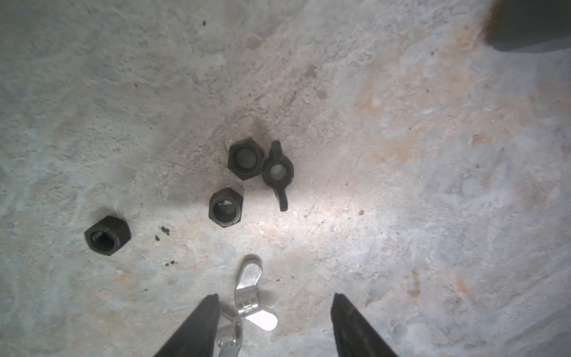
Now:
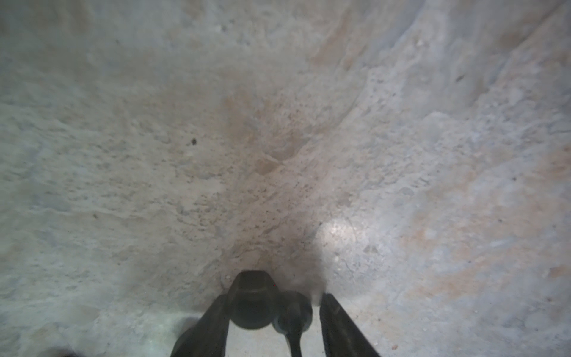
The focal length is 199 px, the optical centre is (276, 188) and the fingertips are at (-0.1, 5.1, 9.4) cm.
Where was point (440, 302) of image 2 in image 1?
[392, 167]
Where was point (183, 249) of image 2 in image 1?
[197, 115]
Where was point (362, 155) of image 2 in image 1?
[320, 33]
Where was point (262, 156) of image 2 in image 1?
[251, 34]
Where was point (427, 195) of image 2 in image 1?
[370, 67]
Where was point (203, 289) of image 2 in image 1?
[212, 151]
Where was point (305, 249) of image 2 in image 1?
[285, 115]
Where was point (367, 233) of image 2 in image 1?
[330, 101]
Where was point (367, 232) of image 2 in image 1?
[329, 100]
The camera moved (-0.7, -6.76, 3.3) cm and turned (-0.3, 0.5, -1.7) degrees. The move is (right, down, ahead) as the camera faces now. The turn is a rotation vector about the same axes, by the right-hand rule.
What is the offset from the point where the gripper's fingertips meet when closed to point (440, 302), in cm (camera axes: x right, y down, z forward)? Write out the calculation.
Same point in image 1: (392, 167)
Lens distortion: small
Corrected for the turn = (392, 167) rotated by (0.3, -0.5, 1.7) degrees = (390, 169)
Disparity in y = 169 − 302 = -133 px
Pixels from centre = 169 − 188 = -19 px
Depth = (focal length × move down − pixels from centre × move ahead) / disparity = (199 × (-6.76) − (-19) × 3.3) / (-133) = (-1345.24 − (-62.7)) / (-133) = -1282.54 / (-133) = 9.6 cm
Right of the camera ≈ 8.0 cm
Down from the camera ≈ 5.0 cm
From the fingertips = (right, down, depth) − fingertips = (8.0, 5.0, 9.6) − (-0.1, 5.1, 9.4) = (8.1, -0.1, 0.2) cm
Would the fingertips close on that exact spot? no
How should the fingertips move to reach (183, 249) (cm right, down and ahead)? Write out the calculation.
Same point in image 1: (197, 115)
Lens distortion: small
Corrected for the turn = (197, 115) rotated by (0.3, -0.5, 1.7) degrees = (197, 111)
Disparity in y = 111 − 249 = -138 px
Pixels from centre = 111 − 188 = -77 px
Depth = (focal length × move down − pixels from centre × move ahead) / disparity = (199 × (-6.76) − (-77) × 3.3) / (-138) = (-1345.24 − (-254.1)) / (-138) = -1091.14 / (-138) = 7.9 cm
Right of the camera = (x − centre x) × depth / focal length = (183 − 276) × 7.9 / 199 = -3.7 cm
Down from the camera = (y − centre y) × depth / focal length = (249 − 188) × 7.9 / 199 = 2.4 cm
From the fingertips = (right, down, depth) − fingertips = (-3.7, 2.4, 7.9) − (-0.1, 5.1, 9.4) = (-3.6, -2.7, -1.5) cm
Would the fingertips close on that exact spot? no
